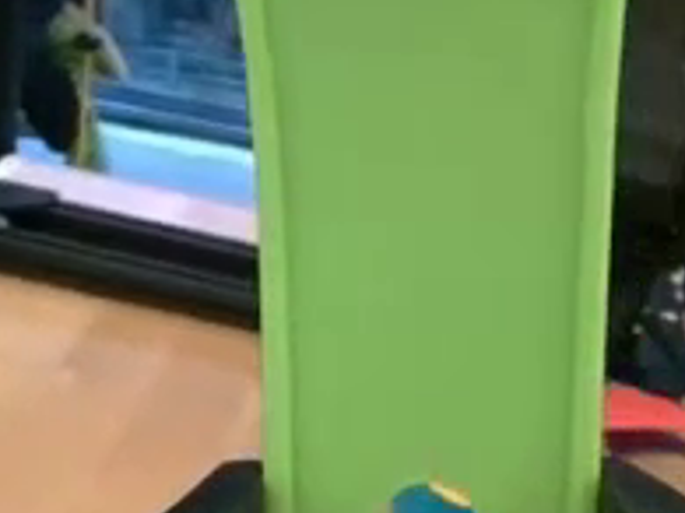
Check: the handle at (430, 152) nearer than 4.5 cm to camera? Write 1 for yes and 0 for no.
0
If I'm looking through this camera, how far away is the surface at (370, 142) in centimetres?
~9.6 cm.
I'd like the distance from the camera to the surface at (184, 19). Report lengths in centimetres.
~329.0 cm.
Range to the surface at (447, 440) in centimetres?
~9.9 cm.
